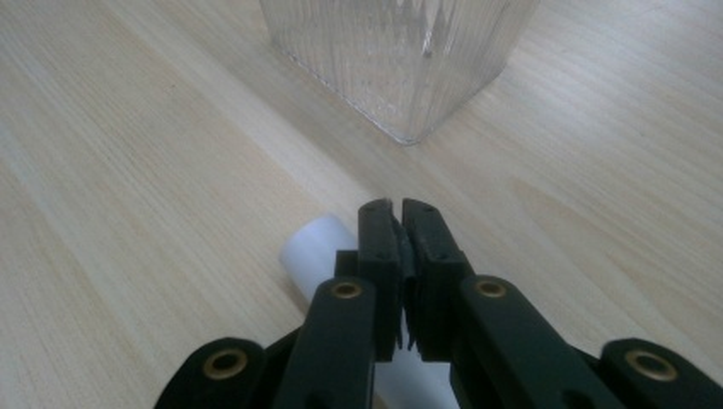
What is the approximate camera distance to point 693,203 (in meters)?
0.156

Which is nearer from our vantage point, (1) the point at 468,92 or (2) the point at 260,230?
(2) the point at 260,230

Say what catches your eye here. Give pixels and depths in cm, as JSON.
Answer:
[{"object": "white plastic tube", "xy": [318, 247], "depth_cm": 12.1}]

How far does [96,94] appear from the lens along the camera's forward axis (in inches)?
6.88

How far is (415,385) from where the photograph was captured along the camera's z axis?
88mm

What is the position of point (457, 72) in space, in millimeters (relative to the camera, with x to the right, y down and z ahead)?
(37, -51, 141)

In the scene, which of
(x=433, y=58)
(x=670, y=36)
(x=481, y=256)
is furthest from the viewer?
(x=670, y=36)

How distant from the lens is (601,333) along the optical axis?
0.132 metres

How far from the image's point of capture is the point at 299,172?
0.158 m

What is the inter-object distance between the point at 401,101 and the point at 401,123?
0.013 meters

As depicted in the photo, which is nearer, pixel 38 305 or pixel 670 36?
pixel 38 305

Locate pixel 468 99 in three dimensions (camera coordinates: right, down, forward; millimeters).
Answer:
(52, -51, 177)

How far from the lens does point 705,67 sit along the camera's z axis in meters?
0.192

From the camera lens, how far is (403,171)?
15.9 cm

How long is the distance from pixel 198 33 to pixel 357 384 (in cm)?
20.3

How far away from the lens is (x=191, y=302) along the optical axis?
0.134m

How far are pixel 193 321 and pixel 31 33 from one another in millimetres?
183

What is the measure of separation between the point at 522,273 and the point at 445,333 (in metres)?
0.077
